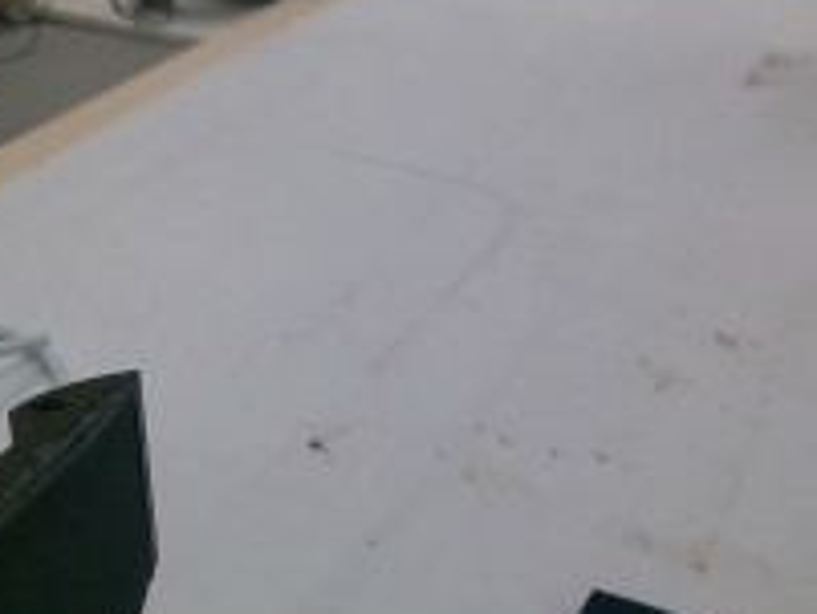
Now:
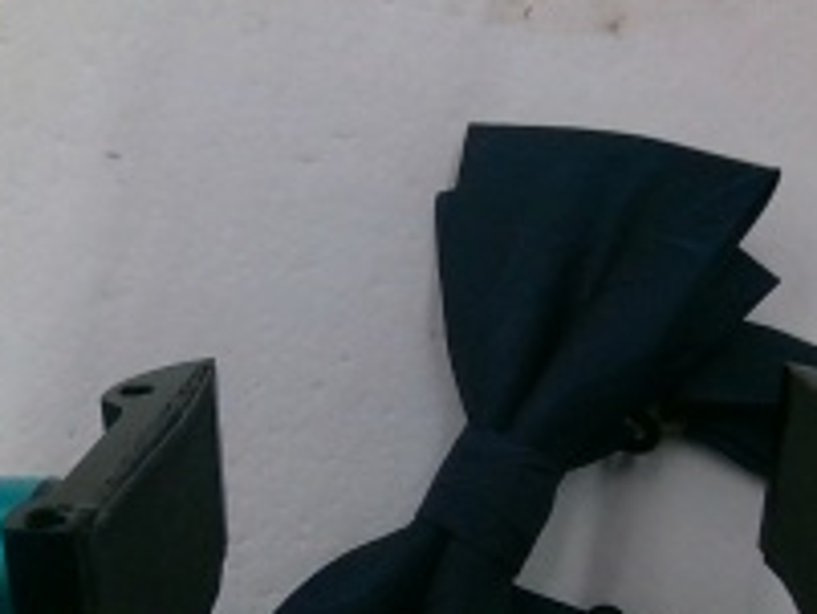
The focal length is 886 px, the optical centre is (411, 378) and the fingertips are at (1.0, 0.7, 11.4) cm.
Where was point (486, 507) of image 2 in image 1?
out of view
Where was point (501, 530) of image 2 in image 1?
out of view
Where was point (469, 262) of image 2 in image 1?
out of view
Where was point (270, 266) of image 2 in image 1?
out of view
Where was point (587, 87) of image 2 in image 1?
[675, 596]
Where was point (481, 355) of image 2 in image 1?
out of view
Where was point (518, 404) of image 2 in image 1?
out of view
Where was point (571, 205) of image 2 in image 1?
out of view
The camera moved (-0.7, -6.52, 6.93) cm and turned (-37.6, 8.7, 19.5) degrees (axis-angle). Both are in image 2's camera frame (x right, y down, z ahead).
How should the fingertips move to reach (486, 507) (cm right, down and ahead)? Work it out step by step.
In image 1: out of view, so can't triangulate
Depth by eye: about 12.1 cm
Right of the camera = (x - centre x) * depth / focal length = (486 - 411) * 12.1 / 886 = 1.0 cm
Down from the camera = (y - centre y) * depth / focal length = (507 - 378) * 12.1 / 886 = 1.8 cm
From the fingertips = (right, down, depth) - fingertips = (1.0, 1.8, 12.1) - (1.0, 0.7, 11.4) = (0.0, 1.1, 0.7) cm
Between the fingers? maybe
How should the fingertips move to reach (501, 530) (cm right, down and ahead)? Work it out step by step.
In image 1: out of view, so can't triangulate
Depth by eye: about 12.1 cm
Right of the camera = (x - centre x) * depth / focal length = (501 - 411) * 12.1 / 886 = 1.2 cm
Down from the camera = (y - centre y) * depth / focal length = (530 - 378) * 12.1 / 886 = 2.1 cm
From the fingertips = (right, down, depth) - fingertips = (1.2, 2.1, 12.1) - (1.0, 0.7, 11.4) = (0.2, 1.4, 0.7) cm
Between the fingers? maybe
